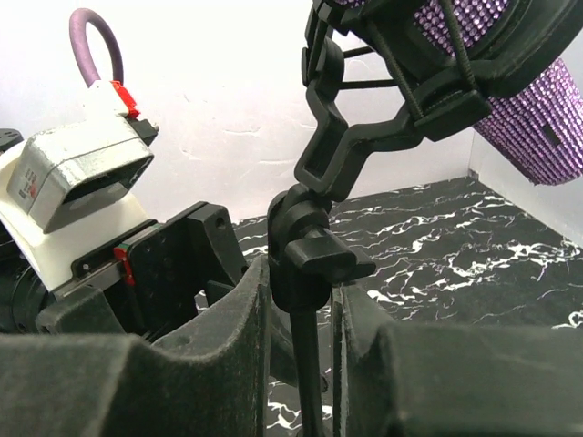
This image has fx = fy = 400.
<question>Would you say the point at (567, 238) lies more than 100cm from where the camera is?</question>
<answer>no</answer>
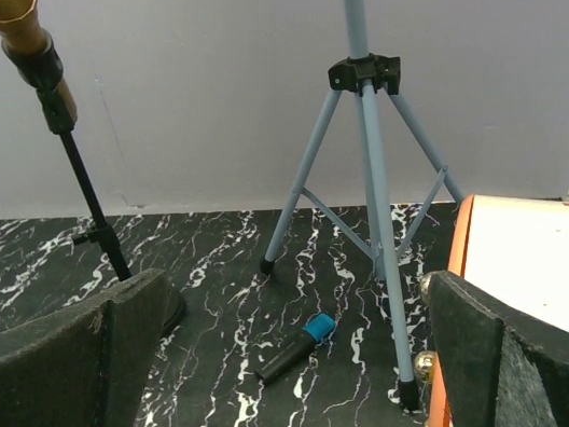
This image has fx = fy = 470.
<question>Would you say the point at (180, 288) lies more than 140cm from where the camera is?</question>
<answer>no</answer>
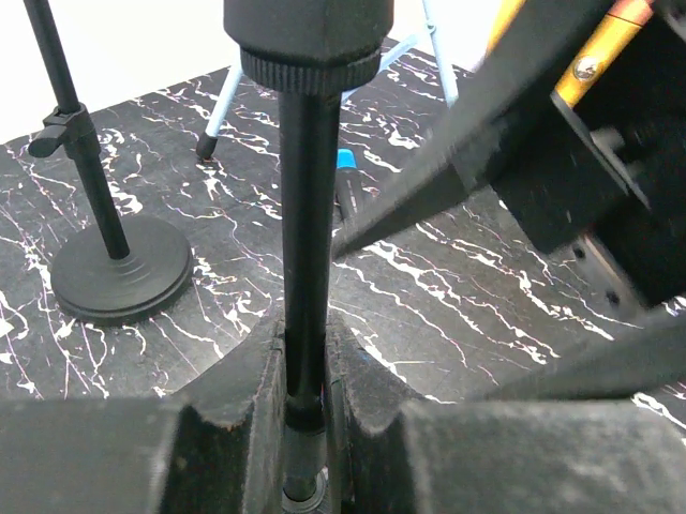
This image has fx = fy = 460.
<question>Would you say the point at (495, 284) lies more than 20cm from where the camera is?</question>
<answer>yes</answer>
